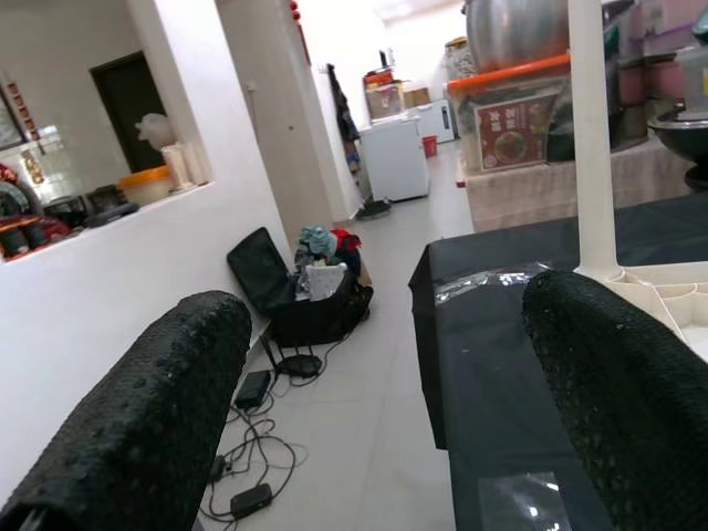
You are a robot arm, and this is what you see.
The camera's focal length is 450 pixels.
Input: What's the camera's distance to the spot at pixel column 586, row 151?
A. 0.70 m B. 0.30 m C. 0.46 m
Output: C
Input: What's the camera's distance to the spot at pixel column 674, row 20?
A. 1.06 m B. 3.16 m C. 1.53 m D. 2.20 m
Output: A
Input: What's the camera's distance to the spot at pixel column 551, row 81?
A. 2.10 m B. 4.06 m C. 7.85 m D. 1.08 m
Output: D
Input: What's the camera's distance to the spot at pixel column 586, row 125?
A. 0.46 m B. 0.66 m
Output: A
Input: What's the camera's distance to the spot at pixel column 535, row 132?
A. 1.13 m B. 0.27 m C. 0.44 m D. 0.71 m
Output: A
